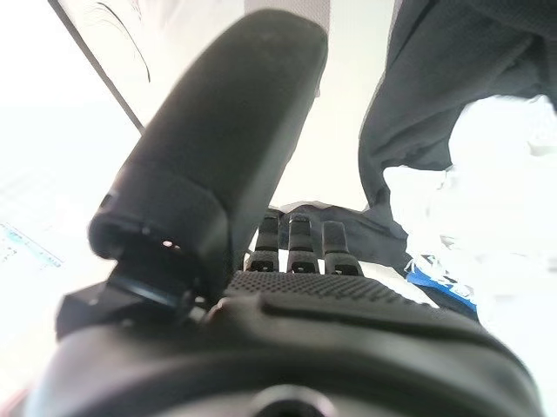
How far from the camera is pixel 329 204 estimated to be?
1.625ft

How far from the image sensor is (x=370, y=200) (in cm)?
41.6

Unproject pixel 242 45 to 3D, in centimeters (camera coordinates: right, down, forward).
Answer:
(-0.4, -4.2, 6.8)

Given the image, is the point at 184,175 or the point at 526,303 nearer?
the point at 184,175

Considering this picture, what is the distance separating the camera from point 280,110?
6.4cm

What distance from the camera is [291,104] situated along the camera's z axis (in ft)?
0.22

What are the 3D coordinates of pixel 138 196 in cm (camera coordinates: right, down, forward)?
(-2.2, -0.2, 4.9)

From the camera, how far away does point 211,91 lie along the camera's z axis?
61 mm

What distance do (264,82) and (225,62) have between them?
1.1 centimetres

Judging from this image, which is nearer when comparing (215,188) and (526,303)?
(215,188)

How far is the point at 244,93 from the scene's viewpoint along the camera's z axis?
62 mm

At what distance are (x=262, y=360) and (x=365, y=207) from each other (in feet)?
1.43

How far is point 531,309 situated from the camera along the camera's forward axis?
27.9cm

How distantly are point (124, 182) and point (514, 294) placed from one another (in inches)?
15.70

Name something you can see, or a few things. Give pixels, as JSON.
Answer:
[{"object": "black cloth", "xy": [452, 78]}, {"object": "white cloth", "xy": [492, 182]}]

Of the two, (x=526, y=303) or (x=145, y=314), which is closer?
(x=145, y=314)

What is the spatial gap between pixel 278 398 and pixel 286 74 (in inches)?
2.84

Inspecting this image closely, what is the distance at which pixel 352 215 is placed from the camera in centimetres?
45.2
